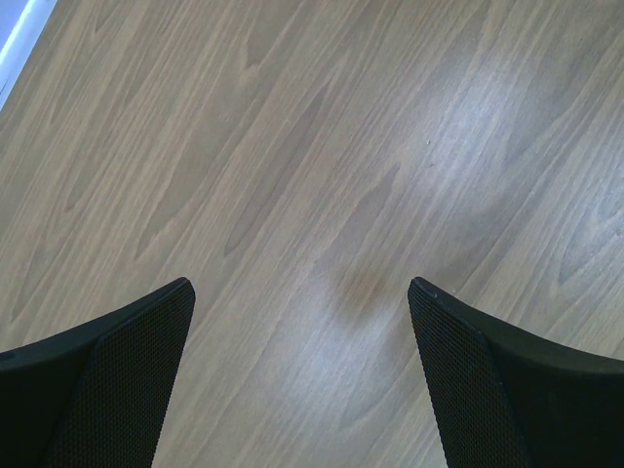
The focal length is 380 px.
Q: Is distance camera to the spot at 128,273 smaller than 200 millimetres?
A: No
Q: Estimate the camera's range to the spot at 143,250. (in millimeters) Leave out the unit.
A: 332
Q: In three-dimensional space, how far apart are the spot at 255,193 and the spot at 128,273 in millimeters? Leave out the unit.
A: 138
